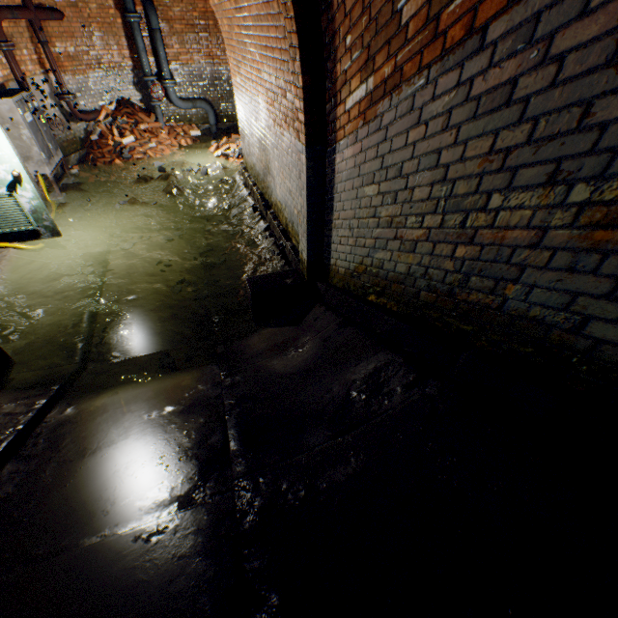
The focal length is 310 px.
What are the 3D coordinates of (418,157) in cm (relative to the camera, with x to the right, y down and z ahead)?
(65, -90, 183)

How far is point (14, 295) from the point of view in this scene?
4512mm

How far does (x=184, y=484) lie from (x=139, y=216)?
20.2ft

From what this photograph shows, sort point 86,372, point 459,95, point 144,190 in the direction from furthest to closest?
point 144,190
point 86,372
point 459,95

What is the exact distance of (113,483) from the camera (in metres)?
2.02

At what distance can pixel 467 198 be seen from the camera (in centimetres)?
157

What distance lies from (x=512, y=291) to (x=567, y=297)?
9.4 inches

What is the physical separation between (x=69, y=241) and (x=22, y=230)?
0.73 meters

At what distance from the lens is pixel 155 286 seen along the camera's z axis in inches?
206

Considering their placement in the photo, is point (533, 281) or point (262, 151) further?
point (262, 151)

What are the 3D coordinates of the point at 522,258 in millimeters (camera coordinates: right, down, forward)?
(948, -225, 1369)

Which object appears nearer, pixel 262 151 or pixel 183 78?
pixel 262 151

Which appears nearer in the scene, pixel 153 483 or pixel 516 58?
pixel 516 58

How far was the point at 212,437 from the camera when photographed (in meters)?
2.31

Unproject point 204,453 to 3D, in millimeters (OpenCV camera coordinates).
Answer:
(-734, 1011, 2164)

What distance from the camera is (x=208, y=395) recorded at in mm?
2906

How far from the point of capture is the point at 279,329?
3.75 metres

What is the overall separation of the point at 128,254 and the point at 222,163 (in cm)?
433

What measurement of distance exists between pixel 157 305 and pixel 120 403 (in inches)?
85.9

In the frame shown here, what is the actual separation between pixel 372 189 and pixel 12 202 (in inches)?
231

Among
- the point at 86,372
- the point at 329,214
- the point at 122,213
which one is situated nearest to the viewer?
the point at 329,214

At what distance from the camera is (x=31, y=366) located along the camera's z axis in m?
3.78

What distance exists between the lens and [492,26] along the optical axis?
1.25 m
